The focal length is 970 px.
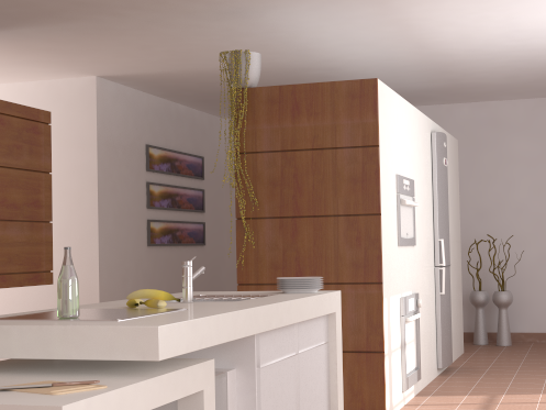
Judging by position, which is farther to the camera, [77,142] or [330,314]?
[77,142]

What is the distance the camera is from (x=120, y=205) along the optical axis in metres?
8.56

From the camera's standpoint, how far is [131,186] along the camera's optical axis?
8773 millimetres

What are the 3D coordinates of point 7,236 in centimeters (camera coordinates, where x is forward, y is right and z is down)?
(623, -170, 20)

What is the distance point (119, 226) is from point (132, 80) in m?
1.28

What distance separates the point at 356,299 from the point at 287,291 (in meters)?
1.15

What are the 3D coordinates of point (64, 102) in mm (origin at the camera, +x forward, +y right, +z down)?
(8299, -1776, -869)

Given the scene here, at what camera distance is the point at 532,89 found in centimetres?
944

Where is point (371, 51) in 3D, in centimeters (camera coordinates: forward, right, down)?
(741, 75, -117)

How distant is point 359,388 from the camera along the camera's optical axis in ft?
18.6

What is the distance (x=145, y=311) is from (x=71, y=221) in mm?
4995

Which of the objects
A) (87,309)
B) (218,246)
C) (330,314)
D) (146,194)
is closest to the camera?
(87,309)

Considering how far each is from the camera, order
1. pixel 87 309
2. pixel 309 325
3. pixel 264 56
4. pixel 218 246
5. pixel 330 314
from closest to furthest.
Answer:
1. pixel 87 309
2. pixel 309 325
3. pixel 330 314
4. pixel 264 56
5. pixel 218 246

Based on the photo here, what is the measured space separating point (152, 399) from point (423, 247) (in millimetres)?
4517

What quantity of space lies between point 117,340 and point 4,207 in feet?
11.9

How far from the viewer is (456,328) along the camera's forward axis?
28.5 feet

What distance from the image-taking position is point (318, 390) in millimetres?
4526

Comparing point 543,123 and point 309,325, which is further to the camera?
point 543,123

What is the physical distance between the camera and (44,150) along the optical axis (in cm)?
670

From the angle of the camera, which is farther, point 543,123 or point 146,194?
point 543,123

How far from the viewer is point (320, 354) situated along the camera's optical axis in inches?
180

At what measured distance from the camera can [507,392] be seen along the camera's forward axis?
6606 mm

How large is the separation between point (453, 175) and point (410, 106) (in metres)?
2.18
